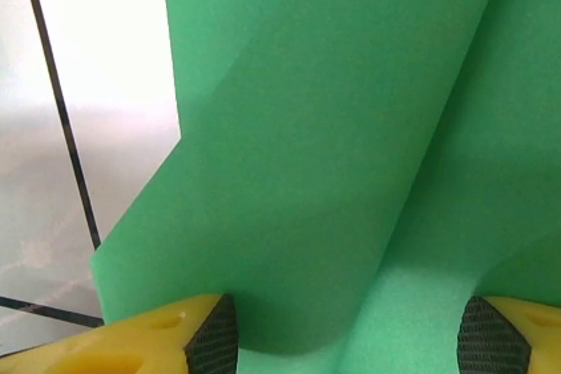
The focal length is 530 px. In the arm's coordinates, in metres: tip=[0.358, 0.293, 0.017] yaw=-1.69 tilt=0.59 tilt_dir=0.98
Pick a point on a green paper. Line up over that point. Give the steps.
Green paper: at (273, 205)
Going straight down, the gripper lands at: (356, 319)
Gap right in the picture: about -0.009 m
Gap up in the picture: about 0.023 m
Picture right, in the arm's axes = (cos(yaw), sin(yaw)) = (cos(-1.69), sin(-1.69)) = (-0.119, -0.993)
Picture up, in the arm's axes = (-sin(yaw), cos(yaw)) = (0.993, -0.119)
Move = gap right * picture right + gap up * picture up = -0.009 * (-0.119, -0.993) + 0.023 * (0.993, -0.119) = (0.024, 0.006) m
Target = tip + move = (0.358, 0.293) + (0.024, 0.006) = (0.382, 0.299) m
Length of the move = sqrt(0.024^2 + 0.006^2) = 0.025 m
Lined up before moving (within 0.02 m)? 0.025 >= 0.02, so no
